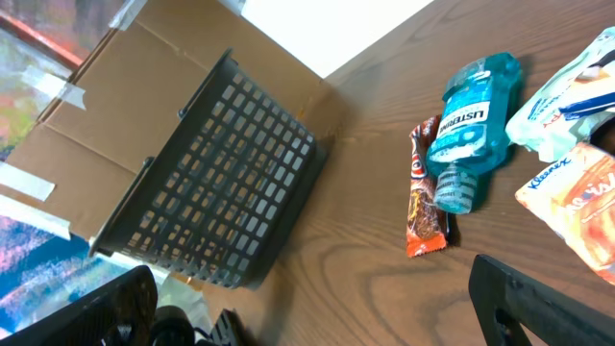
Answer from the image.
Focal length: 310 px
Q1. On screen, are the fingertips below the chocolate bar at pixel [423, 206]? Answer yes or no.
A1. Yes.

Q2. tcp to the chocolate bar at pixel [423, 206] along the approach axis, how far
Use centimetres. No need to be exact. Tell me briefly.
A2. About 19 centimeters.

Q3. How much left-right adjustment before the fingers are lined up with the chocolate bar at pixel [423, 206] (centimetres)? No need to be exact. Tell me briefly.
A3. About 11 centimeters right, I think.

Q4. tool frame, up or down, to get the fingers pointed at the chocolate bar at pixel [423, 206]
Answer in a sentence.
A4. You'd move down.

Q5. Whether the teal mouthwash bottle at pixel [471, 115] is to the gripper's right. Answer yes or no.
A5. Yes.

